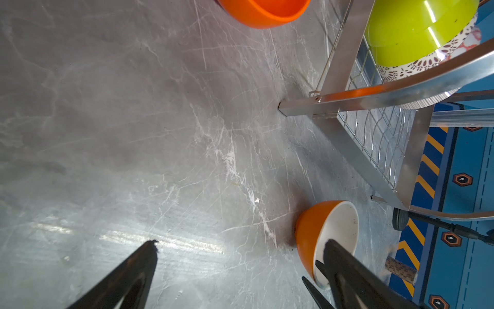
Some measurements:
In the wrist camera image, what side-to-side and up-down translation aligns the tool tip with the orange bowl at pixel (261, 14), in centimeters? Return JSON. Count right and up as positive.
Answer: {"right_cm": 1.5, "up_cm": 11.6}
